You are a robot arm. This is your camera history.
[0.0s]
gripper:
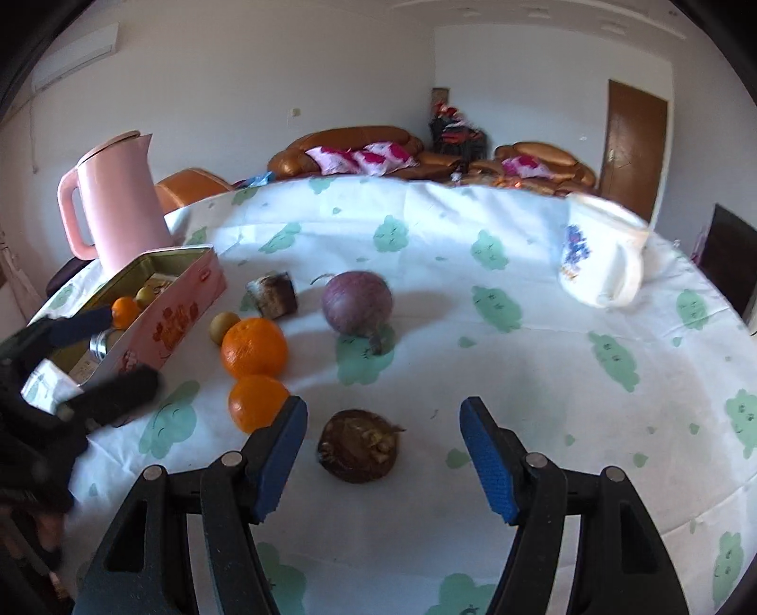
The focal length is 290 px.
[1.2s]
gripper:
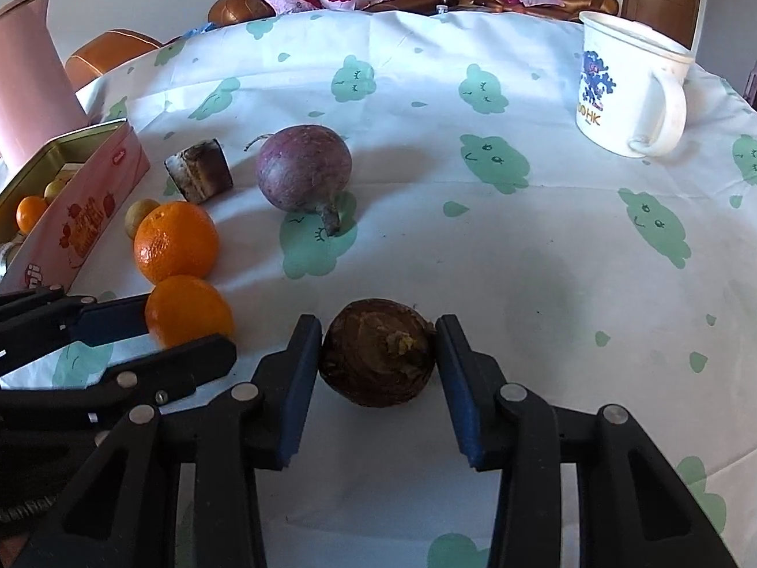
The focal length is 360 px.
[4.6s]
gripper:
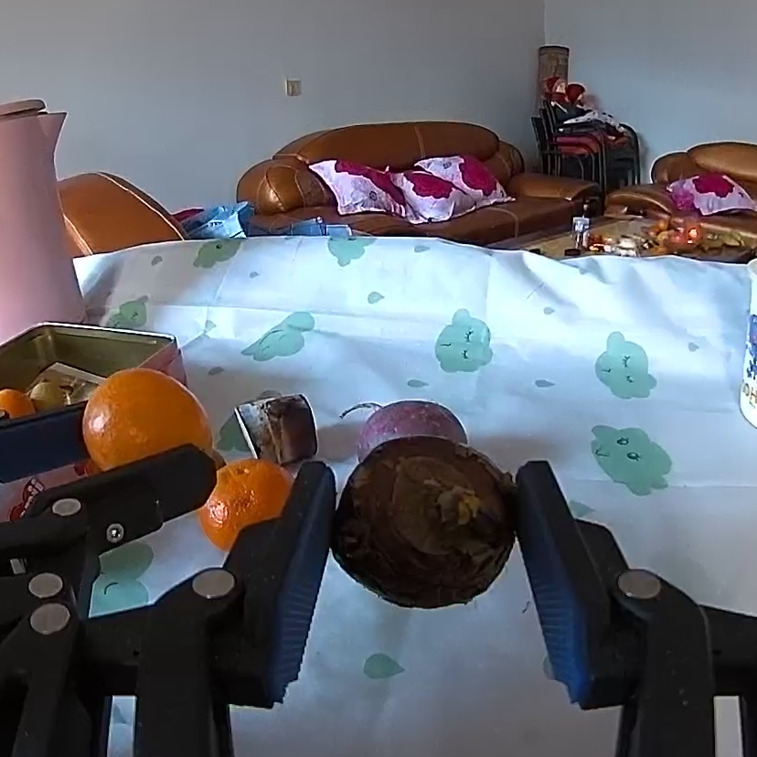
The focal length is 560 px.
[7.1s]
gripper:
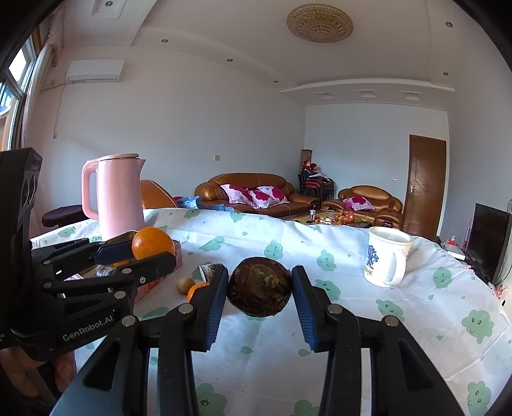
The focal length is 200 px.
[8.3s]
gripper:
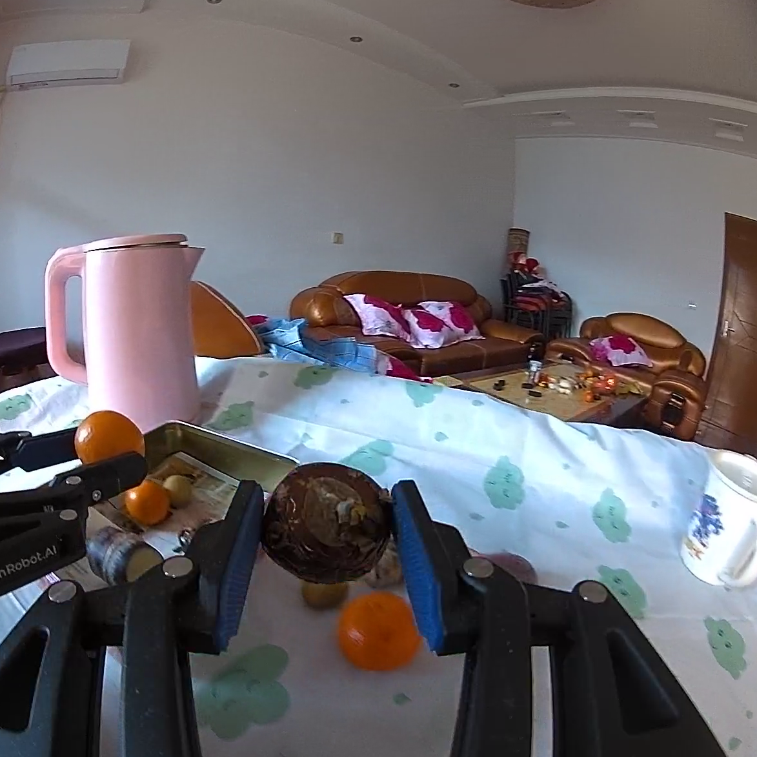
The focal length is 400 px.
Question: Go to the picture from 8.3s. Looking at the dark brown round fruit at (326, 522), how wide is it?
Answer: 1.5 inches

